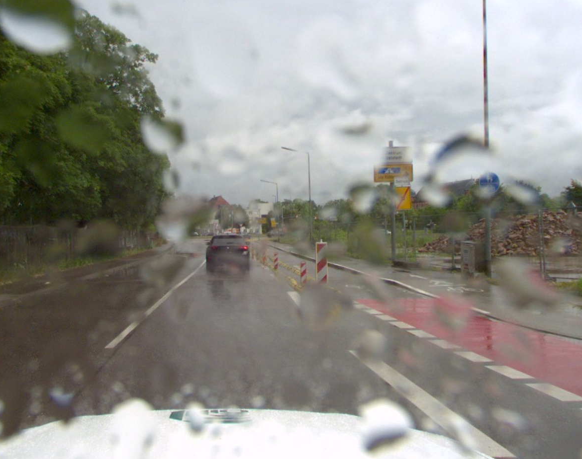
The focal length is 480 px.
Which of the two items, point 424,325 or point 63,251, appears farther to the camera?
point 63,251

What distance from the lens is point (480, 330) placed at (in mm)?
8180

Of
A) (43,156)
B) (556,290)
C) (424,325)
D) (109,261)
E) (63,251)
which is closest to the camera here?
(424,325)

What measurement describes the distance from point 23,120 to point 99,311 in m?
6.29

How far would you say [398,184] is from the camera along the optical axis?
19.9 m

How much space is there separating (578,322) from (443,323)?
215cm

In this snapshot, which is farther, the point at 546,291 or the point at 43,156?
the point at 43,156

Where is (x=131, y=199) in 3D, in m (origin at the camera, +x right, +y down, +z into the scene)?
(-10.18, -1.86, 28.99)

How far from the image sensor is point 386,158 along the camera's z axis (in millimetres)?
21037

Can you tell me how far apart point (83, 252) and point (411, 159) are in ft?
52.4

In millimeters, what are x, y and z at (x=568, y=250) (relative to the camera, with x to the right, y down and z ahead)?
(12593, 966, 25543)

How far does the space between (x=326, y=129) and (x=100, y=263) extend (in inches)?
550

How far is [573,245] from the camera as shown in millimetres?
25842

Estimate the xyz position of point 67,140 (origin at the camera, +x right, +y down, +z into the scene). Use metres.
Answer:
(-8.64, -3.39, 17.29)

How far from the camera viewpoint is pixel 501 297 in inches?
471

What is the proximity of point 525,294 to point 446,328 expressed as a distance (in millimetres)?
4898

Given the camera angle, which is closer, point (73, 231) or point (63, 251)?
point (63, 251)

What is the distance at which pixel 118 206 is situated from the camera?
26.1m

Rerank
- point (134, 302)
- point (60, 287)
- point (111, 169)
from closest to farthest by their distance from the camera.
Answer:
point (134, 302)
point (60, 287)
point (111, 169)

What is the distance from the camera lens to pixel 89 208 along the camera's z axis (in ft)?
84.4

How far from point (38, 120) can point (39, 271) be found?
270 inches

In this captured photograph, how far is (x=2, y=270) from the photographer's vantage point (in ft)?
46.3

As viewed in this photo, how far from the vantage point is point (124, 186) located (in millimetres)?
26346
